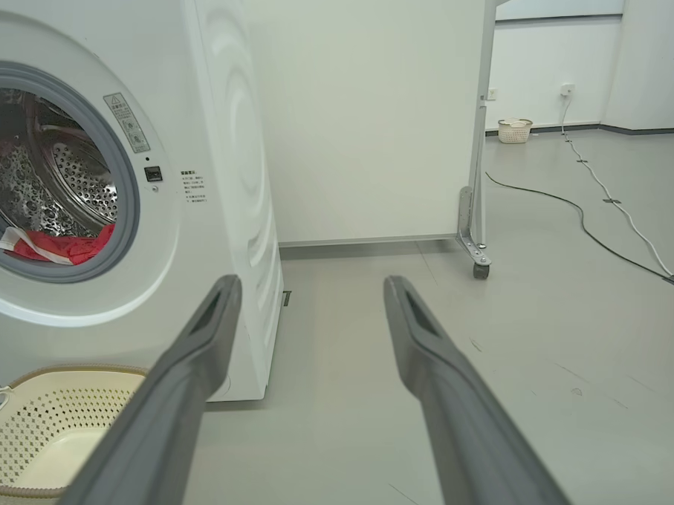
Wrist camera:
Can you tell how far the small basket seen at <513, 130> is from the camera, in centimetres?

254.0

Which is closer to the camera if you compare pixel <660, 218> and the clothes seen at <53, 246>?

clothes seen at <53, 246>

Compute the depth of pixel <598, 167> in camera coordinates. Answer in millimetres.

1960

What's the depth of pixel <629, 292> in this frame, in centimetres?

96.3

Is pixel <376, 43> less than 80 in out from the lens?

yep

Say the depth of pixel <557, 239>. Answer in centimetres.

126.2

